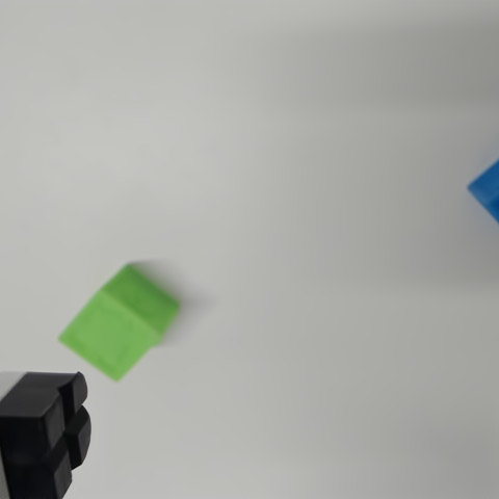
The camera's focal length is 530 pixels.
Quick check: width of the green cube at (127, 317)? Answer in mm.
73 millimetres
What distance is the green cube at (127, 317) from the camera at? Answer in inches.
14.9 inches
